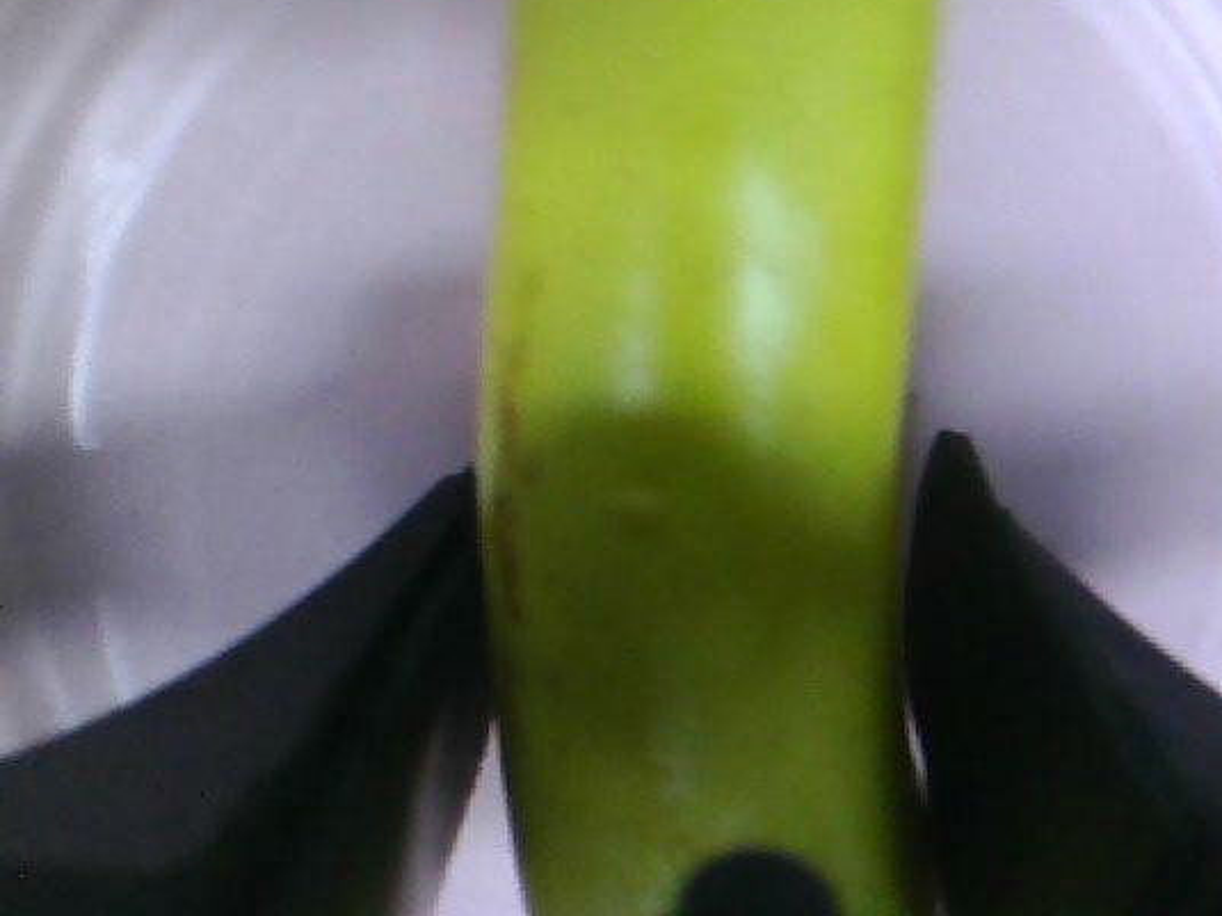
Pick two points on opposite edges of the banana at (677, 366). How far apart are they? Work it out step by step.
Physical size ~ 3.7 cm
Endpoints: (485, 362), (905, 371)
Size in the image = sqrt((905 - 485)**2 + (371 - 362)**2) = 420 px
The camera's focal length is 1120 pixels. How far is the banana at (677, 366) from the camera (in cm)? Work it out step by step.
Depth = focal length * physical size / size in the image = 1120 * 3.7 / 420 = 9.9 cm
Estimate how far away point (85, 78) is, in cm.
10.8
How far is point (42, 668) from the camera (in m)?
0.12
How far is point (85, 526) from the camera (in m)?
0.12
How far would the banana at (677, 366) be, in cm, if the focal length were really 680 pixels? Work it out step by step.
Depth = focal length * physical size / size in the image = 680 * 3.7 / 420 = 6.0 cm
